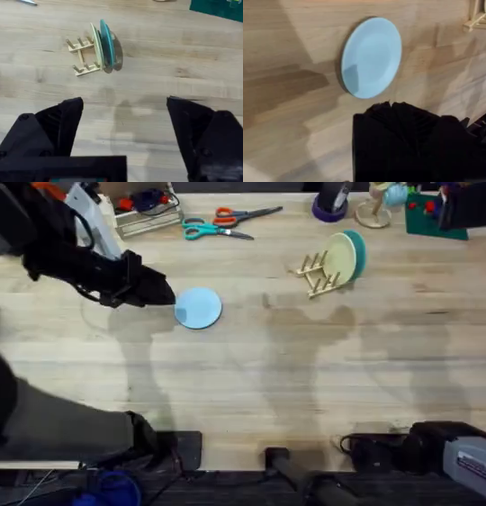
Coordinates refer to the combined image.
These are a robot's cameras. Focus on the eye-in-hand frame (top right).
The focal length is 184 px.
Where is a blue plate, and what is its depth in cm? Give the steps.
Position in the image: (371, 57)
Endpoints: (360, 98), (381, 17)
Size in pixels = sqrt((381 - 360)**2 + (98 - 17)**2) = 84 px
Actual size ~ 11.5 cm
Distance = focal length * actual size / size in pixels = 184 * 11.5 / 84 = 25.2 cm
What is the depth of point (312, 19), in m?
0.195
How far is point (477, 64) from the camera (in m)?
0.544
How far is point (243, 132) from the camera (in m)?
0.192
